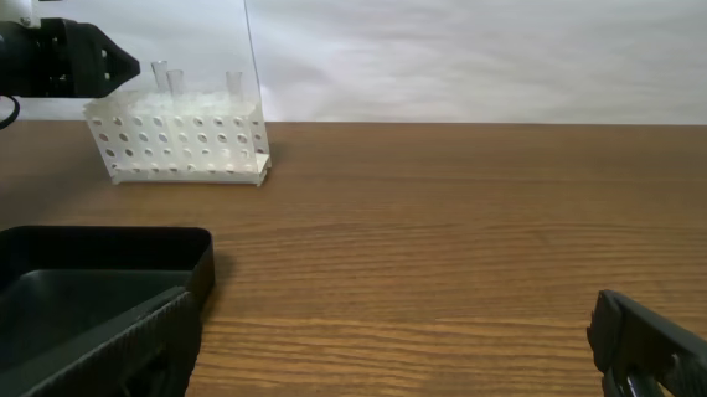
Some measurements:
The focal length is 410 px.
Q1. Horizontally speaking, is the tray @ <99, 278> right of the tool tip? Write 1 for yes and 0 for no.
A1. 0

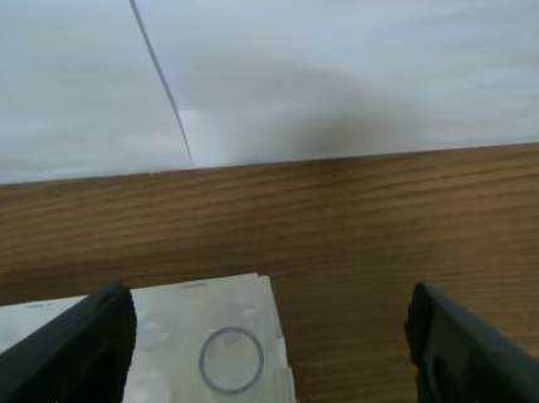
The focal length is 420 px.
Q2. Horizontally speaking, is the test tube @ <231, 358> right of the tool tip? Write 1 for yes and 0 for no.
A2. 0

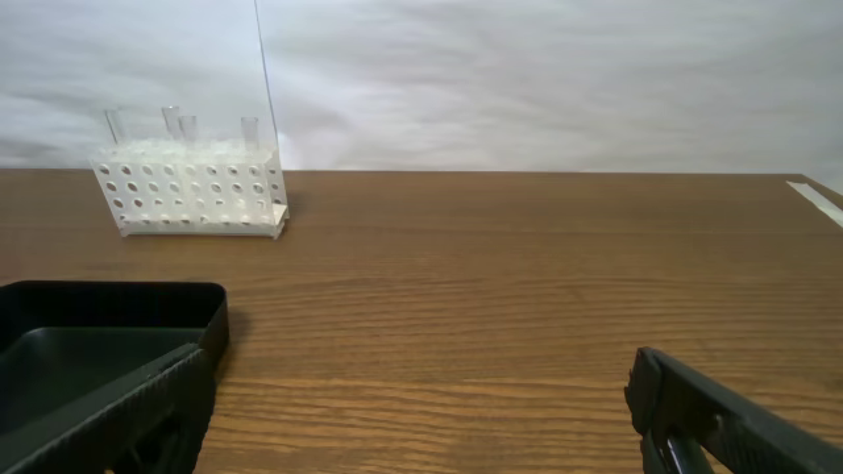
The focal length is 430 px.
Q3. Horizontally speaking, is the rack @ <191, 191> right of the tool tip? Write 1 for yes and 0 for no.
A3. 0

